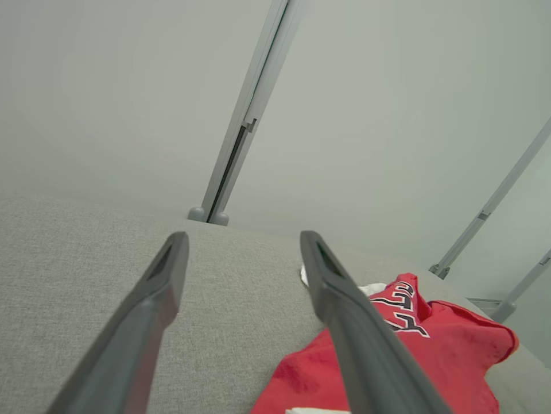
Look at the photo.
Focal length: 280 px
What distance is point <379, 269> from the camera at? It's 21.6in away.
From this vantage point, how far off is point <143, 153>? About 25.2in.
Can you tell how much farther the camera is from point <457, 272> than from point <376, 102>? Something like 21.1in.
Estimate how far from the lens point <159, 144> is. Roughly 25.4in.
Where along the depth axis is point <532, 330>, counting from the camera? It's about 41.9in away.
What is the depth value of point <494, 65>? About 33.7in from the camera.
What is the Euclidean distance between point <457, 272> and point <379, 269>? The distance is about 39.7in.
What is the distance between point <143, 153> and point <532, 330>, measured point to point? Around 57.4in.
